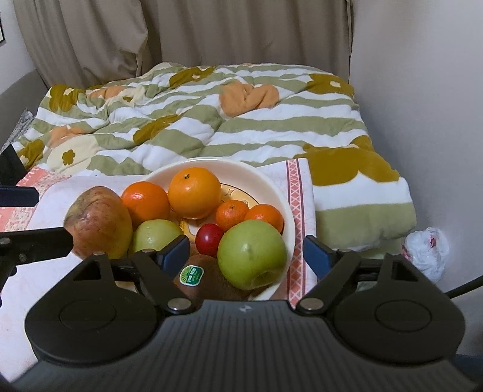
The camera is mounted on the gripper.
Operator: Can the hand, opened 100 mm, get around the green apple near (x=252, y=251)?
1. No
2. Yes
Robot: 2
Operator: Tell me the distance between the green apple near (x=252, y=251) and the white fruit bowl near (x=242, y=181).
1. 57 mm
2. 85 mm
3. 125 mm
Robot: 3
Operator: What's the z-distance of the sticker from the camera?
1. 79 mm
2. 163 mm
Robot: 2
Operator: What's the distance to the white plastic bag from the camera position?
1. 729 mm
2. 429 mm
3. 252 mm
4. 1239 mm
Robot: 2
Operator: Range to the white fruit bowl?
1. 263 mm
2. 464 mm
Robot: 1
